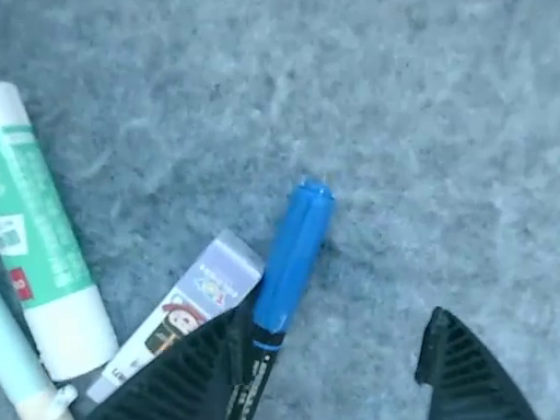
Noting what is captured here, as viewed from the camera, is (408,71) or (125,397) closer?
(125,397)

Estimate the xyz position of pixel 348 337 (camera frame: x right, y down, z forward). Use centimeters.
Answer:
(1.9, 3.6, 13.8)

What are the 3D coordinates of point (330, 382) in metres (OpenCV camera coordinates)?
(0.015, 0.050, 0.141)

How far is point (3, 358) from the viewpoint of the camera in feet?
0.48

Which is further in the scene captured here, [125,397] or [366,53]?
[366,53]

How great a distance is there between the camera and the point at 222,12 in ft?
0.44

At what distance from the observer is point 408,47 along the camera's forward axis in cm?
12.8

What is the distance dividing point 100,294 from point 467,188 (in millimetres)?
109

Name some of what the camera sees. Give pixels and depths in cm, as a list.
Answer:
- glue stick (25, 229): 13.2 cm
- blue marker (288, 256): 12.8 cm
- eraser (183, 315): 13.0 cm

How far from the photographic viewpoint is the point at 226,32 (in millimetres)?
135

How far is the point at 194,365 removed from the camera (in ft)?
0.33

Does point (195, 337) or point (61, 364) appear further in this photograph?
point (61, 364)

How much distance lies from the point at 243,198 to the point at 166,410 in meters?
0.07

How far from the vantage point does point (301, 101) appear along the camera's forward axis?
134mm

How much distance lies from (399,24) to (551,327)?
0.09 m

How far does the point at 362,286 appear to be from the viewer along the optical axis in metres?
0.14

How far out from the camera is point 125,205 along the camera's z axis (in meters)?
0.14
